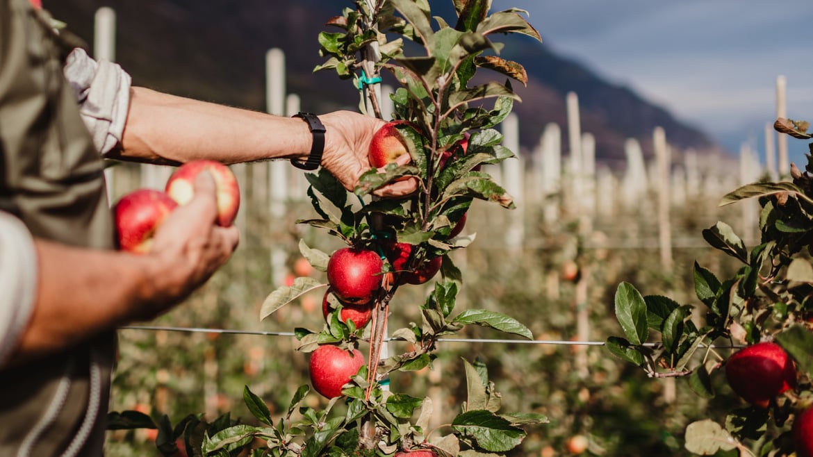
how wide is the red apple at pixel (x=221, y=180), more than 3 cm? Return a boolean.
true

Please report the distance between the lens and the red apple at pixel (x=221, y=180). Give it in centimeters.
80.1 cm

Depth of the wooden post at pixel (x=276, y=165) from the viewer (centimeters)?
353.4 cm

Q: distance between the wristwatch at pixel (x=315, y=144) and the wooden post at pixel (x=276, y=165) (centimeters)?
254.0 cm

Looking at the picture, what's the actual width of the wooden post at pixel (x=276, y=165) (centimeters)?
7.7 cm

